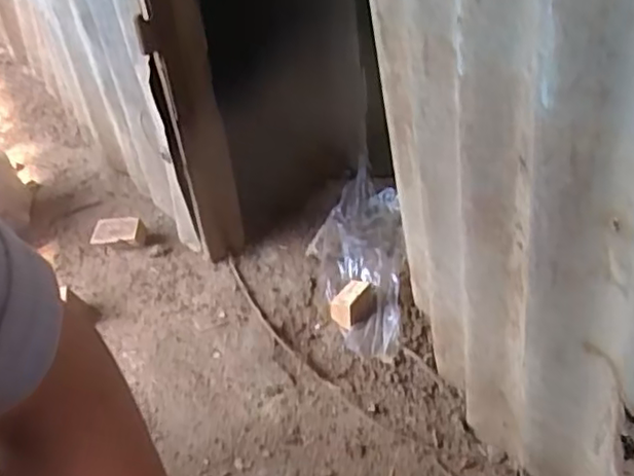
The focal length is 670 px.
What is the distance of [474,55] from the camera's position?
1.200 feet

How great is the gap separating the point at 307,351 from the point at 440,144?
31.0 centimetres

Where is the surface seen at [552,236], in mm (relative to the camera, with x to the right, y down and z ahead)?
(126, -1, 348)

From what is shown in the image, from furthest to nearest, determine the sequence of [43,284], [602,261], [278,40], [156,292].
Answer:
[278,40]
[156,292]
[602,261]
[43,284]

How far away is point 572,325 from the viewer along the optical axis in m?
0.39

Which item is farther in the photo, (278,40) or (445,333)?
(278,40)

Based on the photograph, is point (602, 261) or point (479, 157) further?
point (479, 157)

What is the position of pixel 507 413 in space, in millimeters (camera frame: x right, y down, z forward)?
(159, 147, 542)

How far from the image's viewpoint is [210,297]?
0.74m

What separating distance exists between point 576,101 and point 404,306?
1.412 ft

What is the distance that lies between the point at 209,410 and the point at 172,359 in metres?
0.09

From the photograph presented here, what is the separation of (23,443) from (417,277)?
0.43 m

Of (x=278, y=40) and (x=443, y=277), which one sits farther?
(x=278, y=40)

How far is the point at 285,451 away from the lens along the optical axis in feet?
1.96

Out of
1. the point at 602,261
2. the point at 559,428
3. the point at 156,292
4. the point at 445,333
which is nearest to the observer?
the point at 602,261

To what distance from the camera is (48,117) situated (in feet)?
3.57

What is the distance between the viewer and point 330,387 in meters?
0.65

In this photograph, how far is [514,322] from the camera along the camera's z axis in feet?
1.51

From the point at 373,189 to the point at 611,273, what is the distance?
48.5 cm

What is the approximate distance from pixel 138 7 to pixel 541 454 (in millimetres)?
494

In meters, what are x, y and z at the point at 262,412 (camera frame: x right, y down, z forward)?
(-0.051, 0.165, 0.626)

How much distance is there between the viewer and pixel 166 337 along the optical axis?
71.5 cm

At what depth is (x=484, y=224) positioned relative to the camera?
0.43 m
